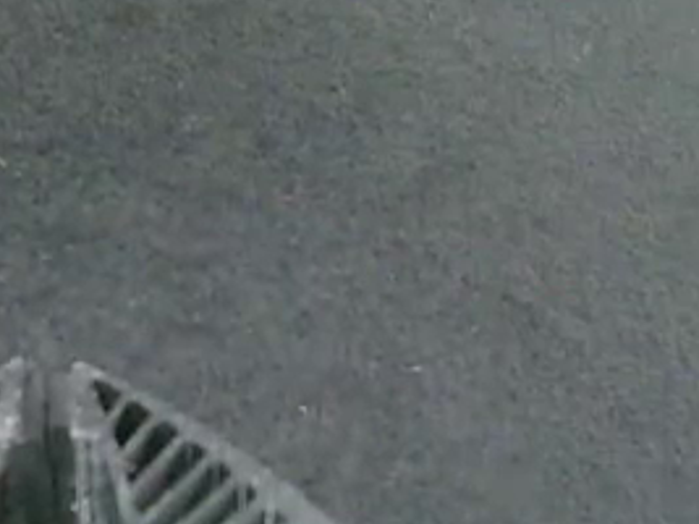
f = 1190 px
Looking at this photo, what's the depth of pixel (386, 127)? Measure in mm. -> roughly 254 mm
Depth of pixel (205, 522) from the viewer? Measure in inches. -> roughly 4.3 in
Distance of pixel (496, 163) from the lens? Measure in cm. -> roughly 25.9 cm
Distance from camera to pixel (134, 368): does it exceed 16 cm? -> yes
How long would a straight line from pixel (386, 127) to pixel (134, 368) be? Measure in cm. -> roughly 8.3 cm
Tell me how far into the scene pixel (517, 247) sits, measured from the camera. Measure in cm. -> roughly 24.8 cm
